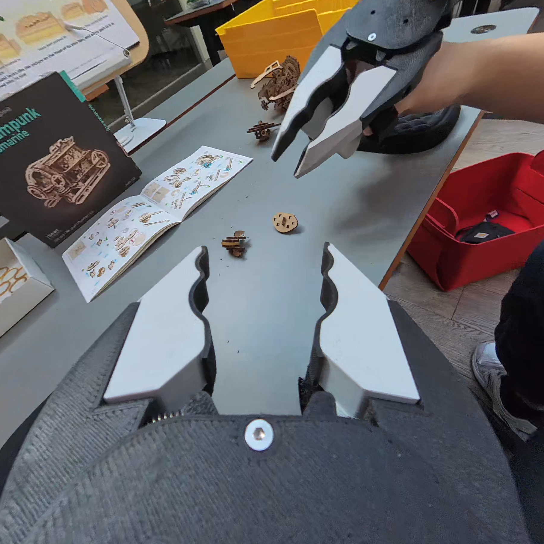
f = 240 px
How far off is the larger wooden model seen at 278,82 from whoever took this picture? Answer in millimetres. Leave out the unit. 398
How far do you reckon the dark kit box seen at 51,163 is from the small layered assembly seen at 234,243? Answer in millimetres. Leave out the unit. 320
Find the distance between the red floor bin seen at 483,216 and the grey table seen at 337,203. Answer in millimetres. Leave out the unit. 1139
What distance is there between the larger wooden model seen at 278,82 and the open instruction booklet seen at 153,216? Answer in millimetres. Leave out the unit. 304
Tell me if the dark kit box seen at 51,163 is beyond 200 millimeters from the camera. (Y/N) Y
